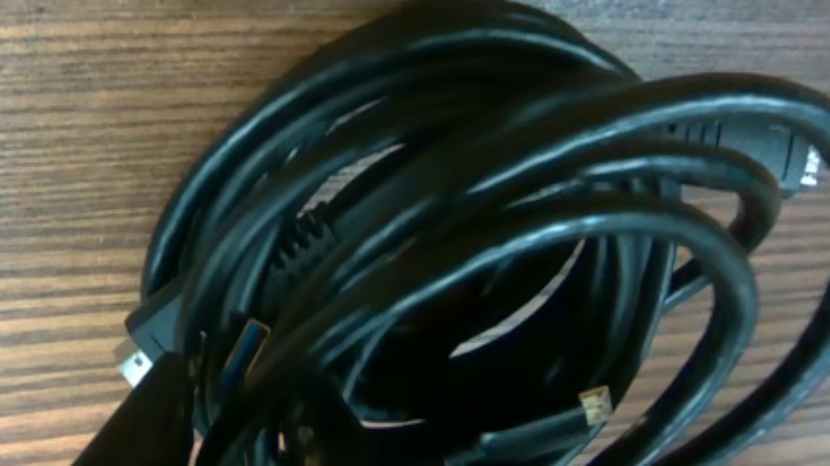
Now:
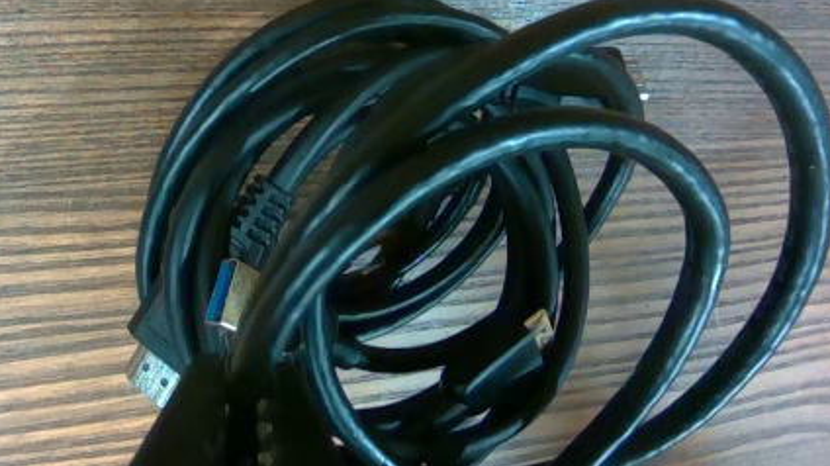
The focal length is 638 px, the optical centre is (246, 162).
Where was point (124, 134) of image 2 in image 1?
[168, 160]
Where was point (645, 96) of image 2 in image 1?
hidden
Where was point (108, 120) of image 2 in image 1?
[149, 144]
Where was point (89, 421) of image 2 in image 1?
out of view
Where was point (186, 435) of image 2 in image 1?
on the gripper
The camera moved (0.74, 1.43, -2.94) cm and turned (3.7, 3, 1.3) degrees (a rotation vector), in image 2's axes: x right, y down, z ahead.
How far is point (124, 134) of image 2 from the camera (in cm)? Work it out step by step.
Same point in image 1: (168, 160)
Lens distortion: small
With the camera's turn undone = (168, 160) rotated by (-3.7, -3, -1.3) degrees = (134, 204)
Shift in y = 204 - 134 = 70 px
Pixels from centre = 204 - 162 = 42 px
Depth = (focal length · move down - pixels from centre · move ahead) / shift = (638 · 1.43 - 42 · (-2.94)) / 70 = (912.34 - (-123.48)) / 70 = 1035.82 / 70 = 14.8 cm
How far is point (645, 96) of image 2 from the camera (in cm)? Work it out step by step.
Same point in image 1: hidden, so can't triangulate
Depth by eye ≈ 18.4 cm
